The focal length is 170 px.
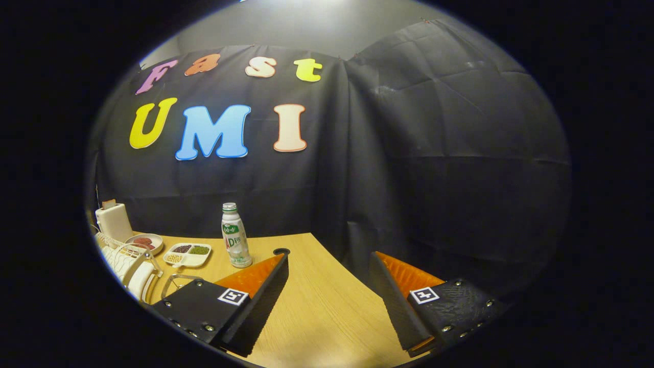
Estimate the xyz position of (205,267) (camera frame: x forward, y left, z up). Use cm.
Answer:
(31.9, 35.0, -24.6)

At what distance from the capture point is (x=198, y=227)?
0.562m

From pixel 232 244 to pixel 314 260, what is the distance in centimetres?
23.7

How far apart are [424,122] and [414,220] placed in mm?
446

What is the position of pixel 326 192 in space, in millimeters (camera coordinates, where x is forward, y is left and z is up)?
(866, 22, -13)

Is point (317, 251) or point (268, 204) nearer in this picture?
point (317, 251)

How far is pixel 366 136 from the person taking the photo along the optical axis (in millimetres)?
790

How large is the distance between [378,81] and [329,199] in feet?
2.594

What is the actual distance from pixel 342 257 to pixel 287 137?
2.645 feet

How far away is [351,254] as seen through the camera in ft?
2.778

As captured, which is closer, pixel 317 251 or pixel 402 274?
pixel 402 274

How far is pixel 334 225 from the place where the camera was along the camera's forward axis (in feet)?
2.900

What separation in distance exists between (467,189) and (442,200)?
0.106 m

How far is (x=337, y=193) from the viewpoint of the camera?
882 millimetres

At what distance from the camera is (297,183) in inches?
31.17

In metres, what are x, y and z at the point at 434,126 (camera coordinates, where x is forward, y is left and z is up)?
(0.486, -0.377, 0.270)

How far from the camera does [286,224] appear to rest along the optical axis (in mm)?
775

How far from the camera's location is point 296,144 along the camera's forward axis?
2.561 feet

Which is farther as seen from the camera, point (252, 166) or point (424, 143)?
point (252, 166)

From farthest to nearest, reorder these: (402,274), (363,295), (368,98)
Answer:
(368,98), (363,295), (402,274)

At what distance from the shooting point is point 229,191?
2.115 feet

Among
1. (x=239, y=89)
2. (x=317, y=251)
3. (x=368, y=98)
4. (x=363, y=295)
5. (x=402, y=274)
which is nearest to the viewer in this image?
(x=402, y=274)

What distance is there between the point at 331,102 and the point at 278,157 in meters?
0.497
